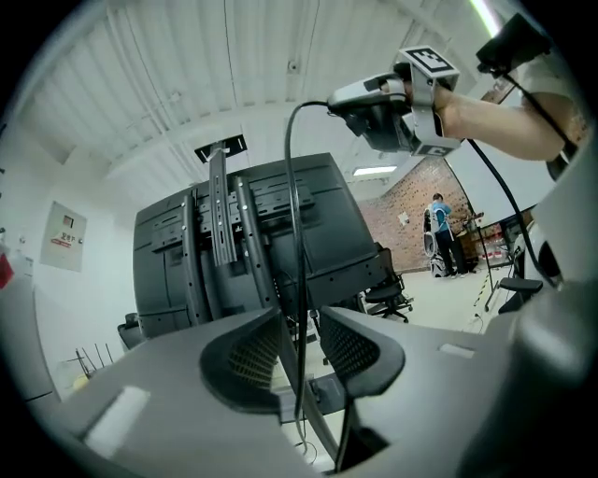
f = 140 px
Question: What distance is point (410, 158) from the camera at in centimeters? Return JSON.
Answer: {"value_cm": 258.0}

Question: Give the 3D distance separating point (225, 268) and point (286, 246). Answer in centimeters. Return JSON.
Answer: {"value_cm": 23.2}

Question: Between point (286, 246) and point (325, 189), which is at greater depth? Return JSON.
Answer: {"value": "point (325, 189)"}

Question: How much greater is the camera distance to point (233, 174) than to point (321, 280) in centimeters? Return JSON.
Answer: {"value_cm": 16.2}

Question: Is it point (225, 268) or point (358, 305) that's farther from the camera? Return JSON.
Answer: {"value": "point (358, 305)"}

